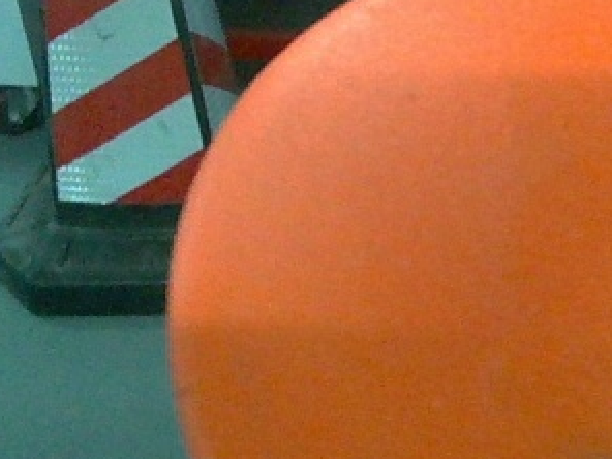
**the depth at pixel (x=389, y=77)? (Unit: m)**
approximately 0.088 metres

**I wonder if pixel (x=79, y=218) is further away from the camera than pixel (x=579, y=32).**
yes

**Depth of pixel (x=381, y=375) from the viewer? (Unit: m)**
approximately 0.073 metres

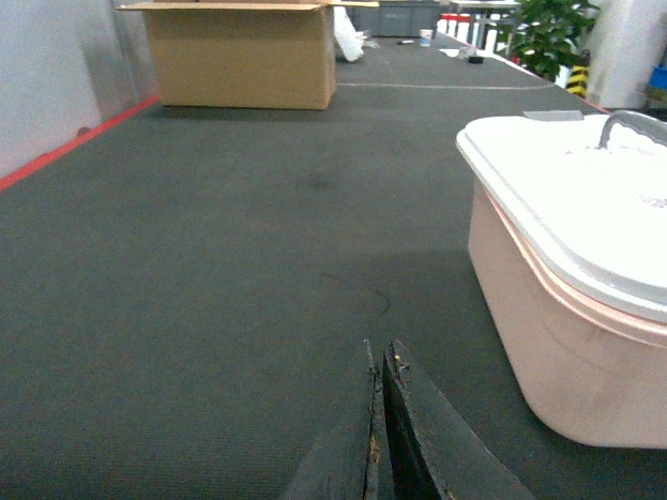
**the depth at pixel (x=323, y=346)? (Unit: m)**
approximately 0.407 metres

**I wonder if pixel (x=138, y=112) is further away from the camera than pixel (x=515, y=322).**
yes

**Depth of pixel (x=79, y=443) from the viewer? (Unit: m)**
approximately 0.326 metres

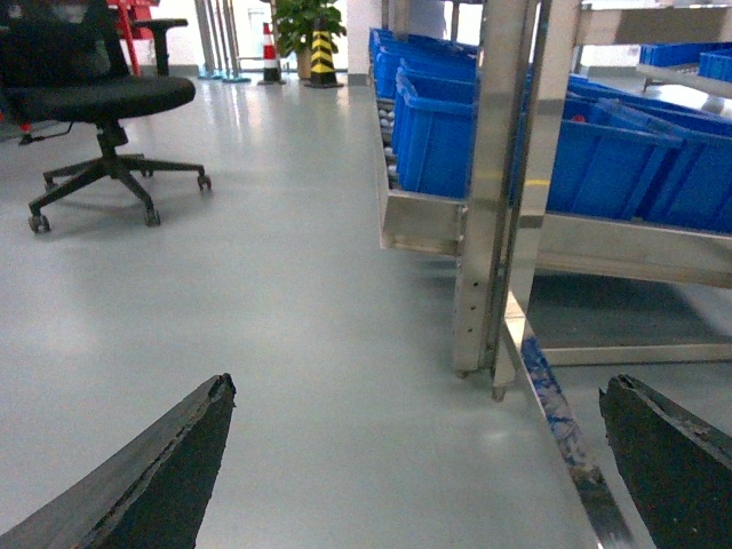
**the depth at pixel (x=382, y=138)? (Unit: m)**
approximately 1.119 metres

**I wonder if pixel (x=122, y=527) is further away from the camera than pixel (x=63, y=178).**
no

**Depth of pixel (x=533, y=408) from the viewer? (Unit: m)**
approximately 0.608 metres

